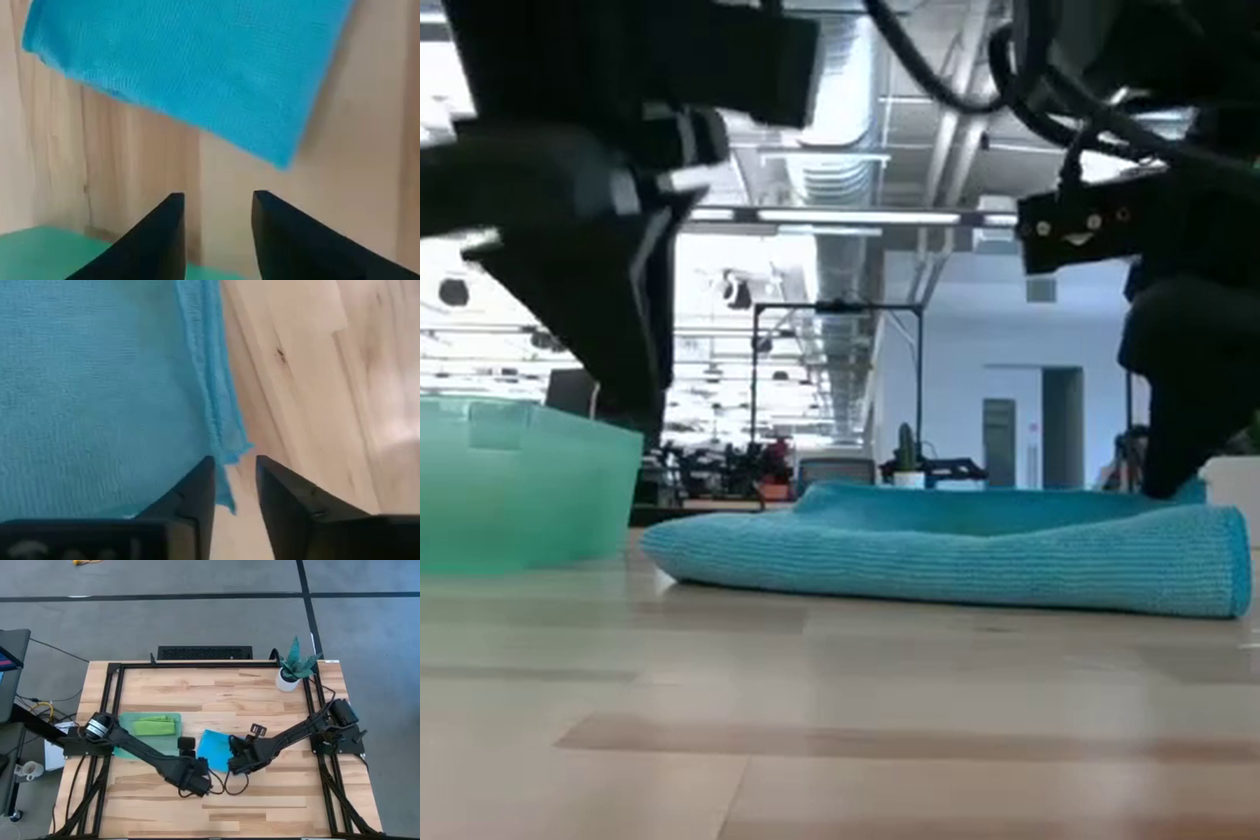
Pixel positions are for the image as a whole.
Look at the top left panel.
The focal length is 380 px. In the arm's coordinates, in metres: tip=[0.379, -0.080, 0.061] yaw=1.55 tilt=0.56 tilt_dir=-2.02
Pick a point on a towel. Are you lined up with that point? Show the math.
Towel: at (201, 33)
Spot straight below the gripper: (280, 169)
Gap right in the picture ≈ -0.036 m
Gap up in the picture ≈ 0.060 m
Picture right, in the arm's axes = (cos(yaw), sin(yaw)) = (cos(1.55), sin(1.55)) = (0.021, 1.000)
Picture up, in the arm's axes = (-sin(yaw), cos(yaw)) = (-1.000, 0.021)
Move = gap right × picture right + gap up × picture up = -0.036 × (0.021, 1.000) + 0.060 × (-1.000, 0.021) = (-0.061, -0.035) m
New position = tip + move = (0.379, -0.080) + (-0.061, -0.035) = (0.318, -0.115) m
Length of the move = √((-0.061)² + (-0.035)²) = 0.070 m
Lined up (within 0.02 m)? 0.070 ≥ 0.02, so no
